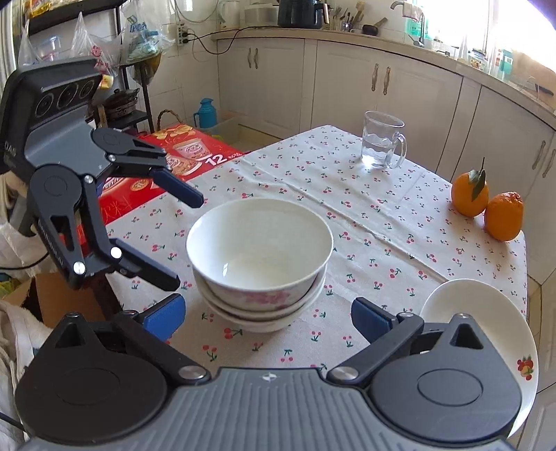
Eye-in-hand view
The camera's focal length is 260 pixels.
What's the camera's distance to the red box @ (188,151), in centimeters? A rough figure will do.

55 cm.

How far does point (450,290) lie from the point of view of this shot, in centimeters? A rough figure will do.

22 cm.

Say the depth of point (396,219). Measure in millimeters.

354 mm.

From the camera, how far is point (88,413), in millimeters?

33 mm.

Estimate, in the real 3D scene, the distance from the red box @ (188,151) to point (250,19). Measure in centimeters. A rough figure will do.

143 cm.

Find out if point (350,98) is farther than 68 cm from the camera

Yes.

